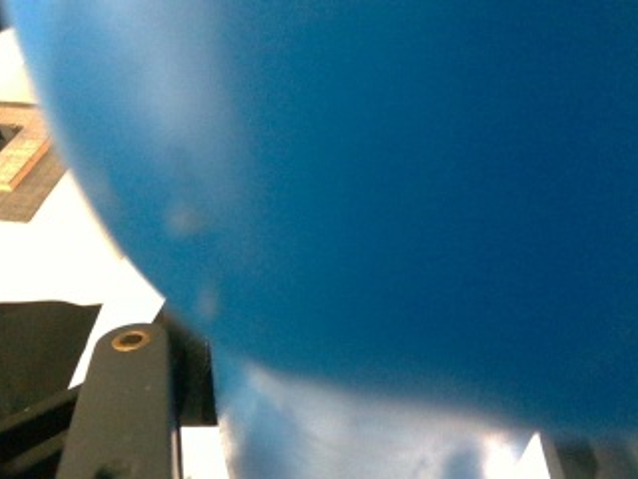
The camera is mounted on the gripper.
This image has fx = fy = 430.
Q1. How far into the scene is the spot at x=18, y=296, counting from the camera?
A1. Its depth is about 998 mm.

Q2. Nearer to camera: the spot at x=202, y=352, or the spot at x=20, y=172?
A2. That's the spot at x=202, y=352.

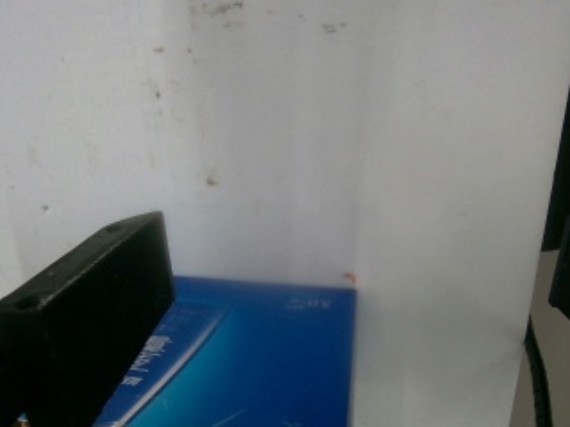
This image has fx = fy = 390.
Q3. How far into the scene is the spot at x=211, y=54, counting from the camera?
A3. Its depth is about 287 mm.

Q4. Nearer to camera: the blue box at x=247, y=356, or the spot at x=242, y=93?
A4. That's the blue box at x=247, y=356.

